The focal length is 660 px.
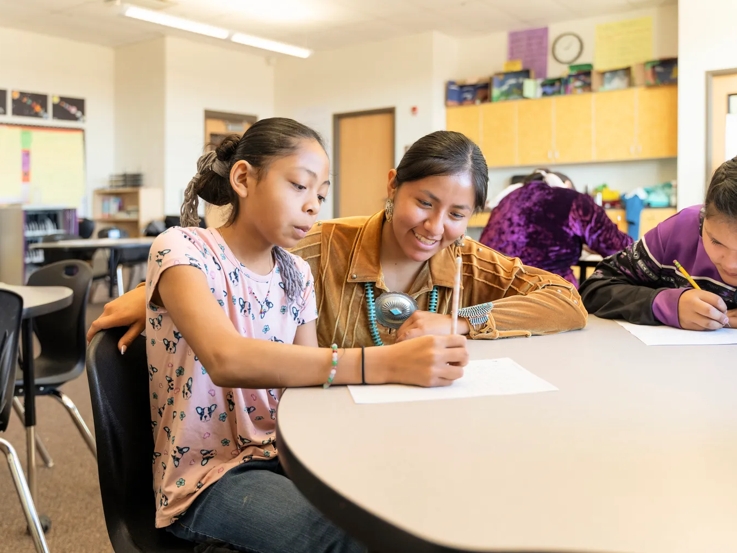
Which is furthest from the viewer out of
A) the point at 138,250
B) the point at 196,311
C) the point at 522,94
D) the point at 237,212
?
the point at 522,94

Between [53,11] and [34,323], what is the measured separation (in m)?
5.41

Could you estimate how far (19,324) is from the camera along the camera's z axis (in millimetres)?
1760

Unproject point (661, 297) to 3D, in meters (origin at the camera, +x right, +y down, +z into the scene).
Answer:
(0.68, 0.05, 1.52)

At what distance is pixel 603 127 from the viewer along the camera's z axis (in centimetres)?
633

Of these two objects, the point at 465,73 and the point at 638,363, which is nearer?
the point at 638,363

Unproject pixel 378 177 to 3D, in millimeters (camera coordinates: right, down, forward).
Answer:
(121, -1216, 8109)

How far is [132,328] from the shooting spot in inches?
43.3

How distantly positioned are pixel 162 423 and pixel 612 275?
4.06ft

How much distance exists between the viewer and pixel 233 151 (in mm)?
1246

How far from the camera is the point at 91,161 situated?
809 cm

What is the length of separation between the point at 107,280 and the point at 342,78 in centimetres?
368

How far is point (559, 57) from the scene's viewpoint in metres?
6.87

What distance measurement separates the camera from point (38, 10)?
6709mm

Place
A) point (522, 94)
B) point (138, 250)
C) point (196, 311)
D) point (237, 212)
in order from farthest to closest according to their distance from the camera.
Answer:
1. point (522, 94)
2. point (138, 250)
3. point (237, 212)
4. point (196, 311)

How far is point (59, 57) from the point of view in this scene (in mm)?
7798

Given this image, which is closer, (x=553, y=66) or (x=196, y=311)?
(x=196, y=311)

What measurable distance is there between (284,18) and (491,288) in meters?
6.10

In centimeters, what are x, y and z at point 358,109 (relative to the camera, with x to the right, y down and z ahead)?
(-12, -203, 804)

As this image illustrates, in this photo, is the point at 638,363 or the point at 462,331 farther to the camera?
the point at 462,331

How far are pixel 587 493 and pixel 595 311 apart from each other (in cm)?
117

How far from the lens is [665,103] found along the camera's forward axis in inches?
234

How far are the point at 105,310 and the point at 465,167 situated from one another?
0.78m
